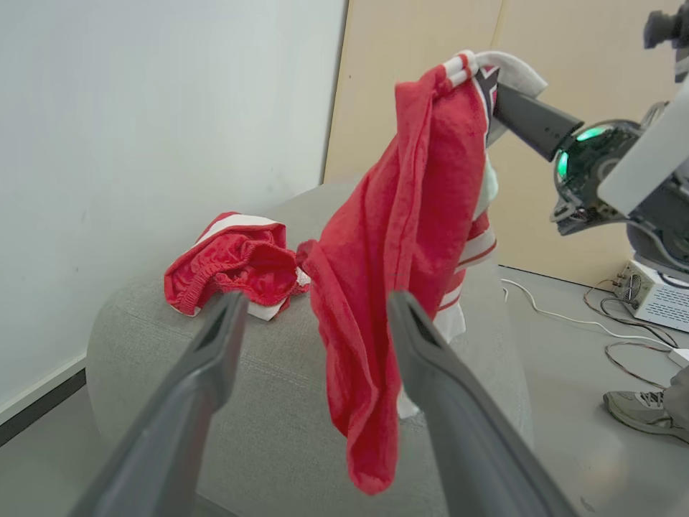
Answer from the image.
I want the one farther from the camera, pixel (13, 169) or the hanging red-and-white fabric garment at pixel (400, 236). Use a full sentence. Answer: Ranking pixel (13, 169) and the hanging red-and-white fabric garment at pixel (400, 236) by depth, the farther comes out as pixel (13, 169).
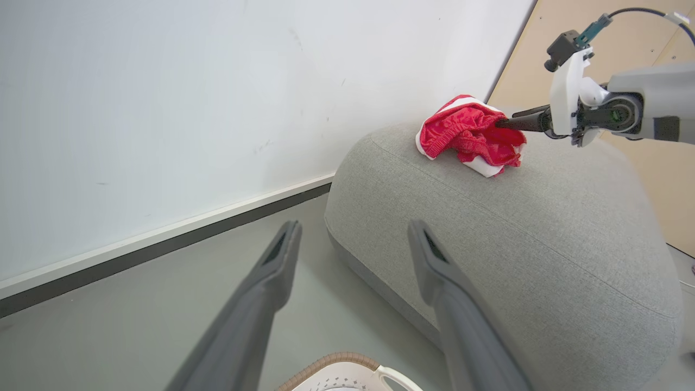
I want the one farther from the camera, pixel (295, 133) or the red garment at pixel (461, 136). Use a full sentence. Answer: Ranking pixel (295, 133) and the red garment at pixel (461, 136) by depth, the farther comes out as pixel (295, 133).
